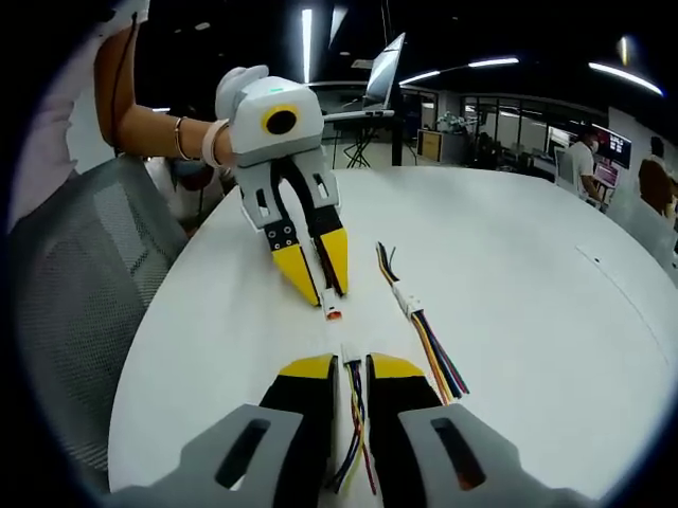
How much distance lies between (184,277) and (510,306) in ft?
1.055

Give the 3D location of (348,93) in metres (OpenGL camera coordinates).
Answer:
(0.005, 4.054, -4.523)

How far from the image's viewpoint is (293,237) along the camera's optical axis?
0.162 metres

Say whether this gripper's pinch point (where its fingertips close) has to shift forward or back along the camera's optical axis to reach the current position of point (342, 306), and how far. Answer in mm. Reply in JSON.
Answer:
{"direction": "forward", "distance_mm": 37}

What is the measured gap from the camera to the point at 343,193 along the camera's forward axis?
1.252 feet

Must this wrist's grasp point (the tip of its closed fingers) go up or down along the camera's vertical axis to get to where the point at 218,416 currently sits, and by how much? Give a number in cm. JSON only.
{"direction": "down", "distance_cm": 4.0}

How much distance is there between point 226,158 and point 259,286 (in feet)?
0.463

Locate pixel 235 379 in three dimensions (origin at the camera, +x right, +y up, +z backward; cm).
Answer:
(-7.1, -7.9, -11.1)

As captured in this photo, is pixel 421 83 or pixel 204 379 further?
pixel 421 83

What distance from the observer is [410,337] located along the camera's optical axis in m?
0.138

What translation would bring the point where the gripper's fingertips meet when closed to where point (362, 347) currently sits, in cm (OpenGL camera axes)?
(-0.2, -0.4, -0.6)

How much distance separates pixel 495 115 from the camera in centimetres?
351.7

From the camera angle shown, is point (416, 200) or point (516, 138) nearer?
point (416, 200)

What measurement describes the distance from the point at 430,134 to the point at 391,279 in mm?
5141

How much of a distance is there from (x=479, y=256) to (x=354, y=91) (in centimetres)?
593.6

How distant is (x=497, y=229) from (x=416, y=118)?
5697mm

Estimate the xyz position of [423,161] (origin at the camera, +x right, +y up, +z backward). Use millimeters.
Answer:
(1582, 1957, -4182)

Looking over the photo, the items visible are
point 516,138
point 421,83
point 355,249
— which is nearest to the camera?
point 355,249

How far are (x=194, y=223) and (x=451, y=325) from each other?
2.618 feet

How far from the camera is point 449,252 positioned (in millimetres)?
218

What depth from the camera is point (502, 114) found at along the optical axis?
3.348 meters

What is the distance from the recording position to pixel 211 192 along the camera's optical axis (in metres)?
0.653

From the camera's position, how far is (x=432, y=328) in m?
0.141

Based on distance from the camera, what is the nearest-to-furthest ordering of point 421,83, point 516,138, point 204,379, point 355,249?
point 204,379
point 355,249
point 516,138
point 421,83

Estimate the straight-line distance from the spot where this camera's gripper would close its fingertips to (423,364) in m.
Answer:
0.038

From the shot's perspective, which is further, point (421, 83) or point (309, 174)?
point (421, 83)

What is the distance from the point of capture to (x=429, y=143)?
4.282 metres
